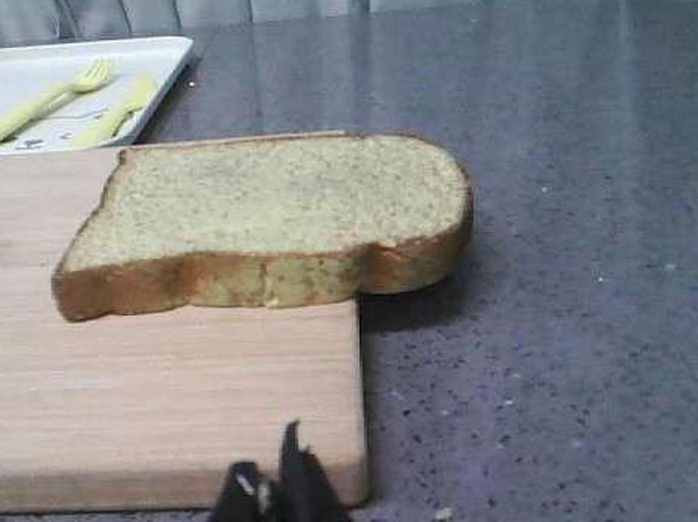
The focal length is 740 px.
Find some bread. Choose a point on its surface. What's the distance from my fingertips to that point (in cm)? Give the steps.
Where the fingertips would meet: pixel (280, 515), depth ≈ 11.7 cm
Bread: pixel (282, 219), depth ≈ 26.6 cm
Forward = object depth − fingertip depth = 26.6 − 11.7 = 14.9 cm
Right of the fingertips ≈ 0.4 cm
Down from the fingertips ≈ -6.6 cm
Total distance = √(forward² + right² + down²) = √(14.9² + 0.4² + (-6.6)²) = 16.3 cm
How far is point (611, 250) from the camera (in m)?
0.286
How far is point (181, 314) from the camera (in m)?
0.250
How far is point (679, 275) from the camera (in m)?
0.266
